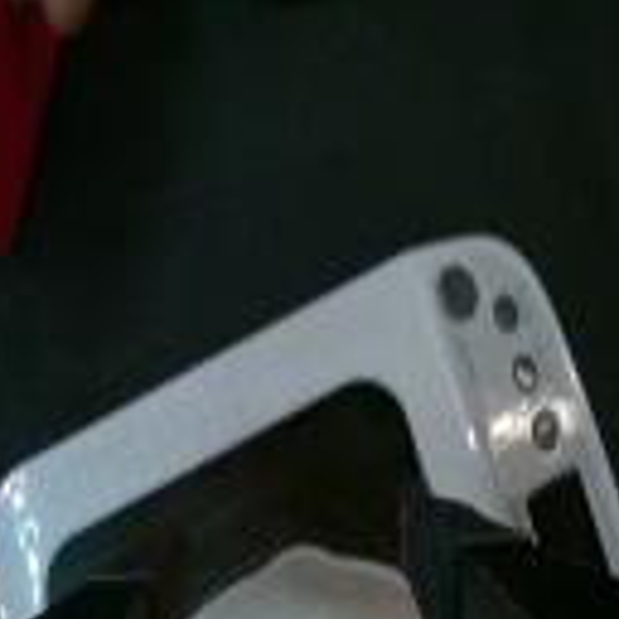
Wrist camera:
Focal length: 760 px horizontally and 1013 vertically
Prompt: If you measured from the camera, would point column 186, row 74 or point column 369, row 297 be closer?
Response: point column 369, row 297

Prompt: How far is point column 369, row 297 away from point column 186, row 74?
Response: 3.5 inches

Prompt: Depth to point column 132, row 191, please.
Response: 10.0 inches

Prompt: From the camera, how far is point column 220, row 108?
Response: 10.2 inches

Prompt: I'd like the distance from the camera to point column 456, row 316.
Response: 8.9 inches

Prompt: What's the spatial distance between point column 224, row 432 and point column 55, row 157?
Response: 3.8 inches

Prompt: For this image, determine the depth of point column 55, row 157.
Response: 10.1 inches

